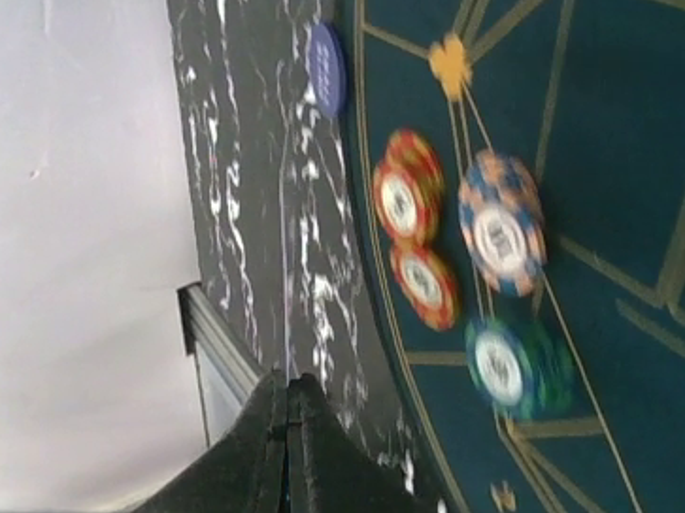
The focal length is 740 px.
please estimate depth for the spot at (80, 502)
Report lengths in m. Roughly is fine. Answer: About 0.87 meters
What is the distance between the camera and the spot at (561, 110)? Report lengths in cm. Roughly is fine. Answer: About 25 centimeters
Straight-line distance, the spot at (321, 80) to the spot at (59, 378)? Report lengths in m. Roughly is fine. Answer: About 0.53 meters
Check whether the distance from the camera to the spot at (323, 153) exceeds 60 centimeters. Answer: Nope
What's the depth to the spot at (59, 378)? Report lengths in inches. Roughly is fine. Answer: About 30 inches
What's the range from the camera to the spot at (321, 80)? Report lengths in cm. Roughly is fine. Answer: About 38 centimeters
